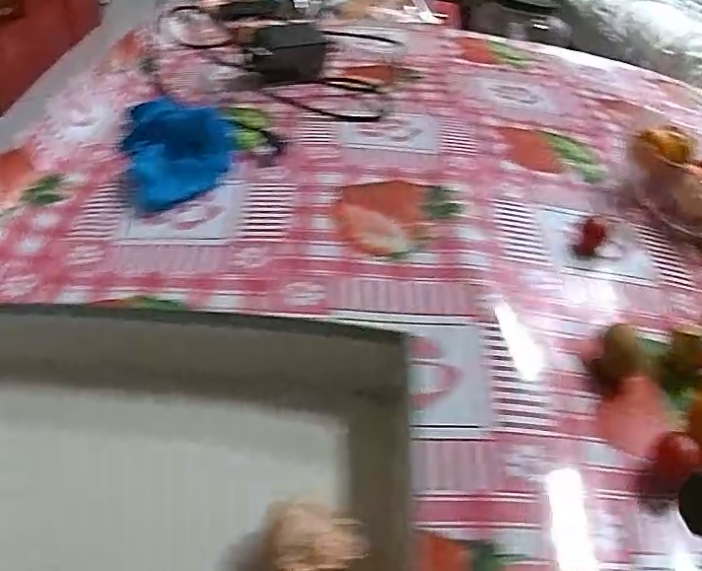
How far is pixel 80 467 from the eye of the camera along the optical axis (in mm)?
208

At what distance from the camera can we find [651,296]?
32.3cm

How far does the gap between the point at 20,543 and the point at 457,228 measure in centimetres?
27.8

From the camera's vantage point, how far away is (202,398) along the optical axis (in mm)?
238

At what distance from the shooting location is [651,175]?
0.378 m

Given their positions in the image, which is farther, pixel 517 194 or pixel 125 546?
pixel 517 194

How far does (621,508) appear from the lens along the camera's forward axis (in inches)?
8.45

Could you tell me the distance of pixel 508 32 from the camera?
921mm

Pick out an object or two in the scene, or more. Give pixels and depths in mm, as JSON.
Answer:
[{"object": "peeled fruit", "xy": [310, 543], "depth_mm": 169}, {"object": "white tray", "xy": [380, 465], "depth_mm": 220}, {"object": "desk", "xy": [528, 170], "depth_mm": 421}]

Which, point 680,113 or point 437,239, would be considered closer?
point 437,239

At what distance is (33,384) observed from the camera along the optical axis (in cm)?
23.8

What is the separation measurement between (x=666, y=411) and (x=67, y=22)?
2763 millimetres

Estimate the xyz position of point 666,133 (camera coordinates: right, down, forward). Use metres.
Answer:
(0.236, -0.125, 0.404)

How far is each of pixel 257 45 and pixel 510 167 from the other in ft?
0.774

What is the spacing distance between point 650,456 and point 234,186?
0.278 metres

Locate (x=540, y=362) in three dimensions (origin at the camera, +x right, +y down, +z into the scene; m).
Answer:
(0.089, 0.032, 0.272)

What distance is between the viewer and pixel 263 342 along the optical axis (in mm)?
234

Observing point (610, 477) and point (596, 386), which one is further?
point (596, 386)
